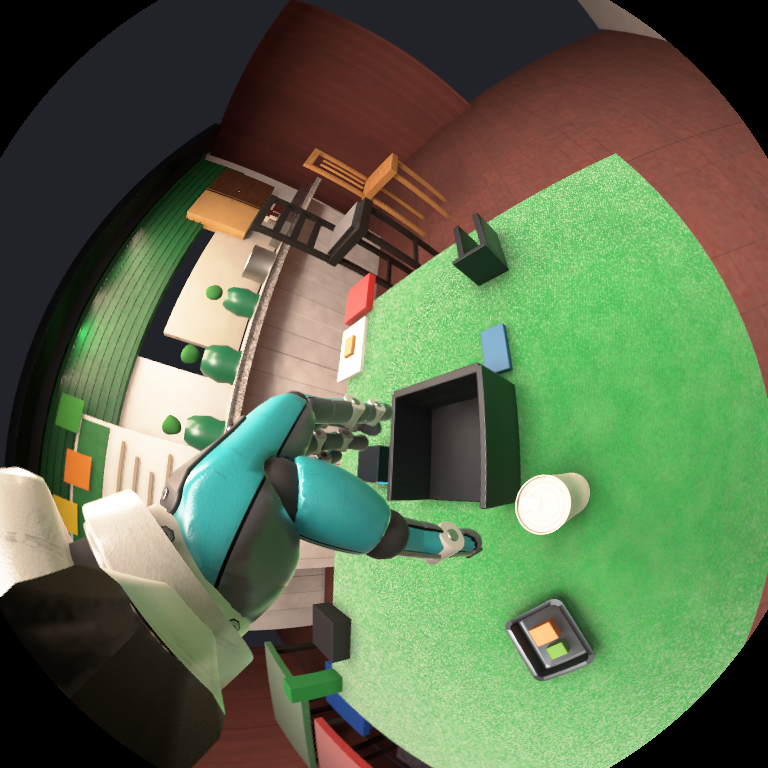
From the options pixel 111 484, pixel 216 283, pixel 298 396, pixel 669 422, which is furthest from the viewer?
pixel 216 283

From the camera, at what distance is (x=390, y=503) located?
1.864 feet

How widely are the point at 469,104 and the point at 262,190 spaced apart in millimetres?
3095

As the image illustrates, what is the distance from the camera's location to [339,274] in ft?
7.774

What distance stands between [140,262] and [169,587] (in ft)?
9.503

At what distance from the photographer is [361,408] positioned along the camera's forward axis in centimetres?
11.1

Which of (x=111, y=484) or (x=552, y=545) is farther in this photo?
(x=111, y=484)

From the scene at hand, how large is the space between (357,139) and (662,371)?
460.4 centimetres

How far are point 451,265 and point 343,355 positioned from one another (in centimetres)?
45.7

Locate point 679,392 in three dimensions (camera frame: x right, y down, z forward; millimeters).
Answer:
(375, 11, 190)

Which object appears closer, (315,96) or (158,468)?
(158,468)

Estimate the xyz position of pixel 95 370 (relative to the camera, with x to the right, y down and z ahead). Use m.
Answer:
(-2.248, -0.105, 1.215)

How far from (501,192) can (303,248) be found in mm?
1505

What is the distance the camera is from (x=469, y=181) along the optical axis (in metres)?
1.851

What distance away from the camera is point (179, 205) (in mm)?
1839

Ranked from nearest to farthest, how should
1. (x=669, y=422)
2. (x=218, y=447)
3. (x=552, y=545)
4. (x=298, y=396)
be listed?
(x=218, y=447) → (x=298, y=396) → (x=669, y=422) → (x=552, y=545)

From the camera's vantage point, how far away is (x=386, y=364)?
726 millimetres

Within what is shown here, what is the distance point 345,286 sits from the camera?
2.380m

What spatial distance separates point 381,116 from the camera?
2.477m

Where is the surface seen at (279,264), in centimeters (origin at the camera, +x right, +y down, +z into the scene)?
(-76.2, -87.1, 172.3)

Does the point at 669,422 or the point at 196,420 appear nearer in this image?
the point at 669,422

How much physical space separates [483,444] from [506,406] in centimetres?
9.1

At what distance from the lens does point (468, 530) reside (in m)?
0.080
